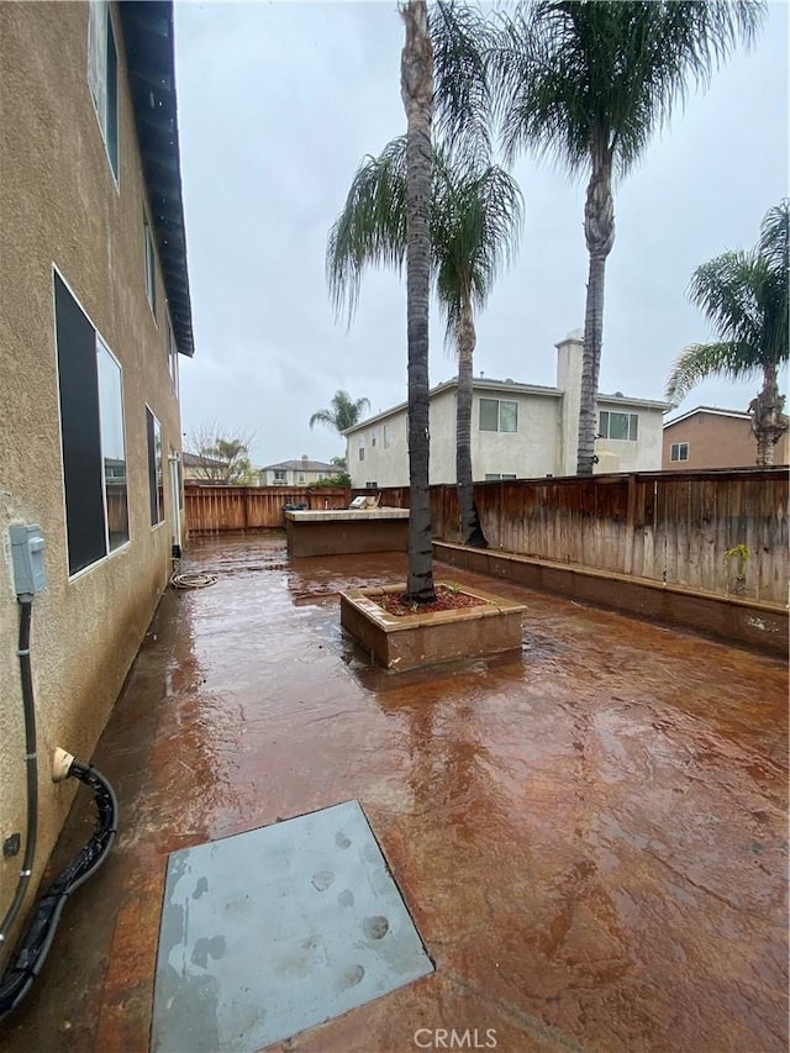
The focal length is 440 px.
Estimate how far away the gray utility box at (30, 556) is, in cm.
150.4
